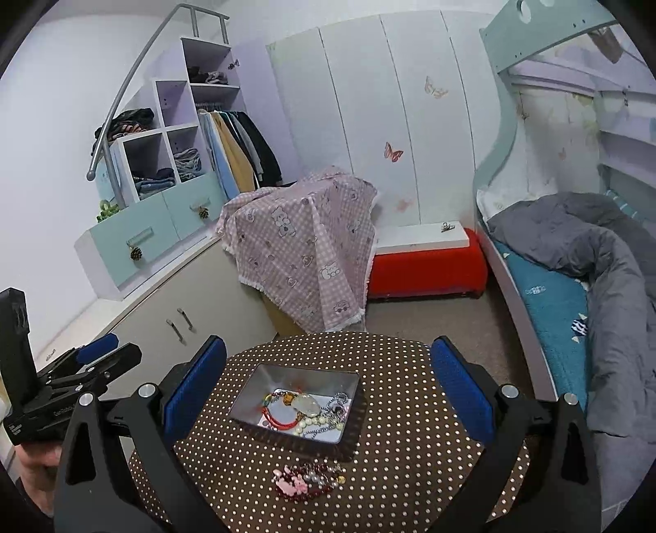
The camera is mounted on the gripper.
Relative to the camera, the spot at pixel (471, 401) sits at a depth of 6.6 centimetres.
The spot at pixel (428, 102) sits 117.7 centimetres from the camera.
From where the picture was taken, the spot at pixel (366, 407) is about 29.2 centimetres away.
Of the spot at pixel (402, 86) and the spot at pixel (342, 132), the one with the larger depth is the spot at pixel (342, 132).
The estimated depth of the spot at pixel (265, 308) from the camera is 136.7 centimetres.
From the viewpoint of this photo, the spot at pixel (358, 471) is 21.4 centimetres away.
